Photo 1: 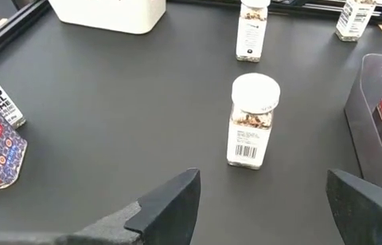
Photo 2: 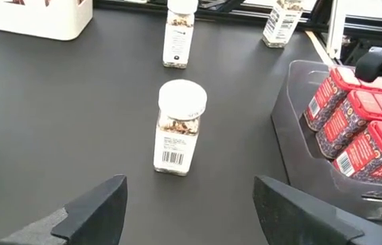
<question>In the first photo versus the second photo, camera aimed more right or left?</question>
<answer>left</answer>
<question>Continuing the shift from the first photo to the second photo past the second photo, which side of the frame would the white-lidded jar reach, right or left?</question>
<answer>left</answer>
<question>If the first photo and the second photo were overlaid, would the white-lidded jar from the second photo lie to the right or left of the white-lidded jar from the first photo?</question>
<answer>left</answer>
